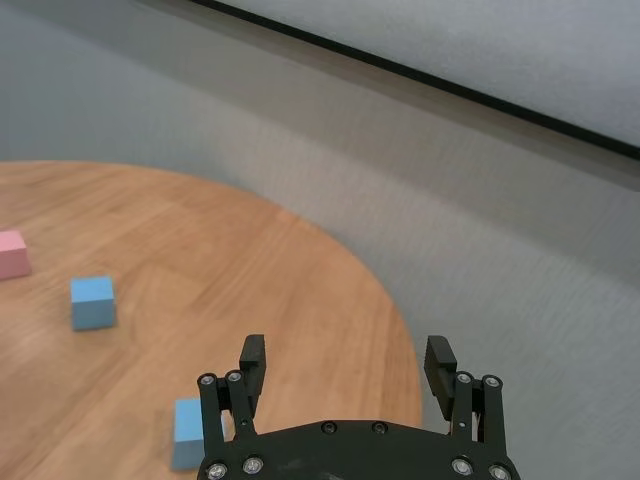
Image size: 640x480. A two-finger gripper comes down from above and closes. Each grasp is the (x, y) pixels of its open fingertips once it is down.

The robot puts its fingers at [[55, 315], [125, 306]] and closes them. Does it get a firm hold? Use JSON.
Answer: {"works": true}

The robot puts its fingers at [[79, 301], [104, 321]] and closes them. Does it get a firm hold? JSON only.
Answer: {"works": false, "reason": "too_narrow"}

